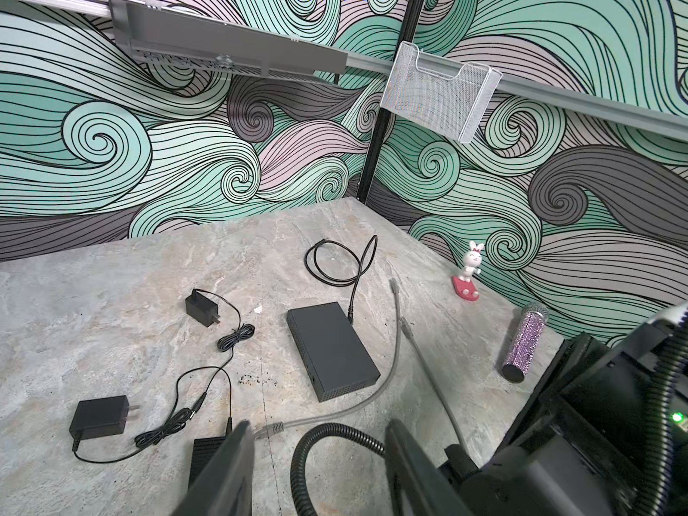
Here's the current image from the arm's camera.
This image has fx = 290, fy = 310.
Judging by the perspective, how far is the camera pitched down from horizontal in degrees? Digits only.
33

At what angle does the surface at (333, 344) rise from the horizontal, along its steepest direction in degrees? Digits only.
2

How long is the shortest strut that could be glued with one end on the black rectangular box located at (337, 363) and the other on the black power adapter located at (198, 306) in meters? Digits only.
0.12

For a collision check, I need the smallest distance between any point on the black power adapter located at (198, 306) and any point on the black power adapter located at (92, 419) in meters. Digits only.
0.15

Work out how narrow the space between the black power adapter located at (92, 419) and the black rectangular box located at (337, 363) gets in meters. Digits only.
0.23

